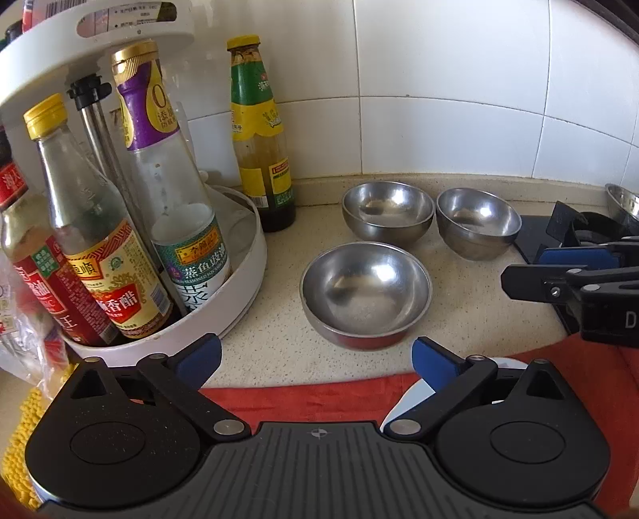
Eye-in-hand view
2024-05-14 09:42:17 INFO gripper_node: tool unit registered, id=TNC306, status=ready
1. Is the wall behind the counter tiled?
Yes, the wall behind the counter is covered in white tiles.
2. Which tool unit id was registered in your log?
TNC306
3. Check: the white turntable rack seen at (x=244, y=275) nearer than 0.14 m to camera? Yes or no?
No.
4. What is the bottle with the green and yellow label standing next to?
It is standing on the counter next to the white rack, near the tiled wall.
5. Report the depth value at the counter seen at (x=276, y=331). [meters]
0.292
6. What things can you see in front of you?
I can see metal bowls, bottles on a white rack, a red cloth, part of a white plate, and black gripper parts on a kitchen counter.
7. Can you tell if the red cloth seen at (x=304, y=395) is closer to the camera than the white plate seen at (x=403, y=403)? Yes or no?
No.
